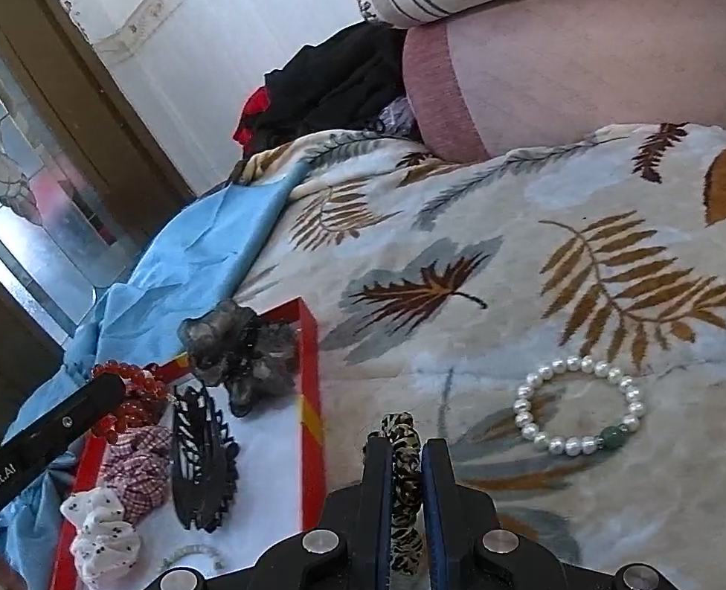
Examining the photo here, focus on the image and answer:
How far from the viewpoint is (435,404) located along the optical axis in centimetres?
27.2

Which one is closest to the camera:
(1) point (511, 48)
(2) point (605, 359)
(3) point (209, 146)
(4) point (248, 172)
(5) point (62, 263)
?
(2) point (605, 359)

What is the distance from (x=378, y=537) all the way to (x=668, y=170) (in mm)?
398

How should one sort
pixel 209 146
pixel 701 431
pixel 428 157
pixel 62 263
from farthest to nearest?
pixel 209 146
pixel 62 263
pixel 428 157
pixel 701 431

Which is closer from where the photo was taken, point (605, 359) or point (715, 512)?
point (715, 512)

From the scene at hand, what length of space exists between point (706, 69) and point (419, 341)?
424 millimetres

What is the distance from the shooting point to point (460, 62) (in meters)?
0.505

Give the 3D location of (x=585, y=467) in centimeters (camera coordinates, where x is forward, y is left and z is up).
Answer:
(19.6, -11.0, -8.5)

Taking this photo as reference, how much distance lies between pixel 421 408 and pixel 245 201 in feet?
1.759

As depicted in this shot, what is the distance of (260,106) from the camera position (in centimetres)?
90.7

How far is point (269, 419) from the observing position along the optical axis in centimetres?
32.9

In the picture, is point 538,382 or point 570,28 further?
point 570,28

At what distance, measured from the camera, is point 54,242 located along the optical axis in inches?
38.04

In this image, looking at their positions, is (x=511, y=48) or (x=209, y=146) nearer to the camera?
(x=511, y=48)

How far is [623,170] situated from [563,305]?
0.593ft

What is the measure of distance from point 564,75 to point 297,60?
1.720 feet

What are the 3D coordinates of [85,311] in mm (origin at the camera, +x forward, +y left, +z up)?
(1030, 720, -27)

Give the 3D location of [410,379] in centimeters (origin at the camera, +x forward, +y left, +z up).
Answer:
(29.8, -3.2, -5.6)

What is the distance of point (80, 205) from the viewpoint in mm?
1023

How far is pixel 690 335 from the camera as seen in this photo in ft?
0.690

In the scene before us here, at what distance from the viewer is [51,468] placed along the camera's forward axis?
381 millimetres

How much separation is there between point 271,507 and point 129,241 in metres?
1.088

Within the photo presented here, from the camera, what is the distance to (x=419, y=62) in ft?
1.809
